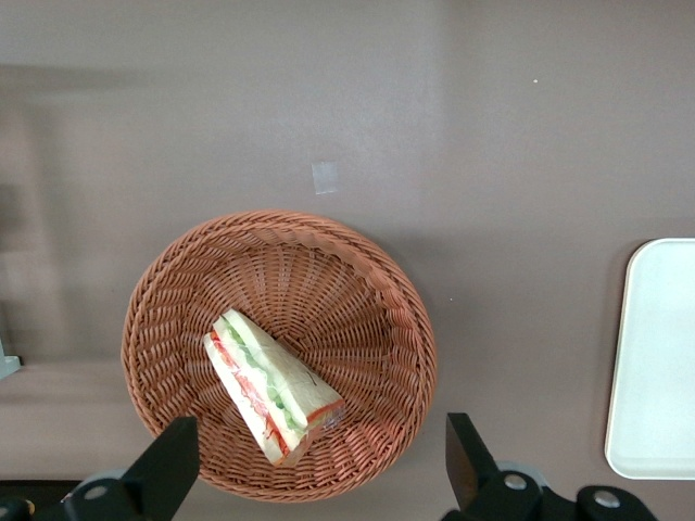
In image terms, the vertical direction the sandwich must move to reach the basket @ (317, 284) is up.
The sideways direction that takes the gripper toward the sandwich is left.
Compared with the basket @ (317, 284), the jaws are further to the right in the image.
